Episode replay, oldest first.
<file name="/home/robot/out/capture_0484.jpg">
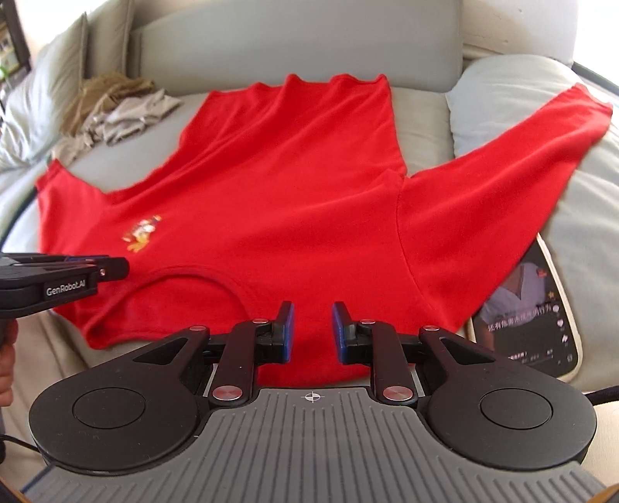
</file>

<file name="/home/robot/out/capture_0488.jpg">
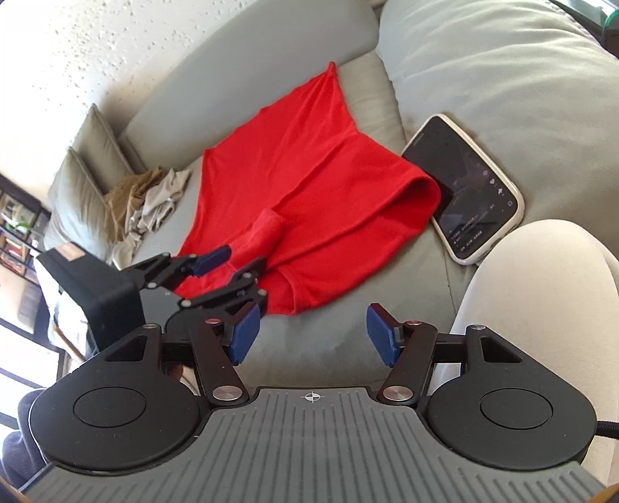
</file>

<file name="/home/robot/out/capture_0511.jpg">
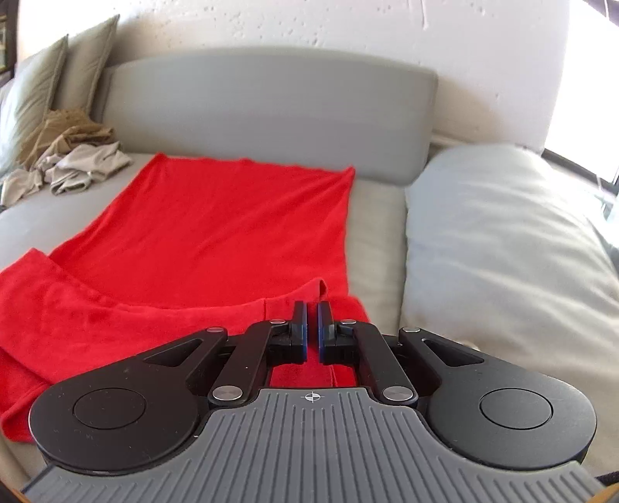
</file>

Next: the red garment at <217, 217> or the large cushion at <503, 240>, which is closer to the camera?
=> the large cushion
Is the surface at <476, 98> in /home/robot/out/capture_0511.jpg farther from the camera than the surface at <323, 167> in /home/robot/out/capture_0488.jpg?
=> yes
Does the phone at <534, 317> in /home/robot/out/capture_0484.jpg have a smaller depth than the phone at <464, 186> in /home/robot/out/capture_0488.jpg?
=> yes
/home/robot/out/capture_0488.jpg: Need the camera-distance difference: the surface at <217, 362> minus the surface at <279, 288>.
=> -9.0 inches
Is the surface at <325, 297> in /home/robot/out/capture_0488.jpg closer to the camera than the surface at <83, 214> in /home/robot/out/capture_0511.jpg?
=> yes
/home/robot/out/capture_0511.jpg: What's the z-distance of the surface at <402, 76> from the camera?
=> 18.1 inches
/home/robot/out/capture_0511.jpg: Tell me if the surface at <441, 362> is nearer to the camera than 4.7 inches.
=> yes
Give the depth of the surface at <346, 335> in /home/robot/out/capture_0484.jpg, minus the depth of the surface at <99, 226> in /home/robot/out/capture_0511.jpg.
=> -8.8 inches
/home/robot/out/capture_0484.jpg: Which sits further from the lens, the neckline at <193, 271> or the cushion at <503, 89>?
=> the cushion
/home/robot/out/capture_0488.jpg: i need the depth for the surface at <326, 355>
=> 9.6 inches
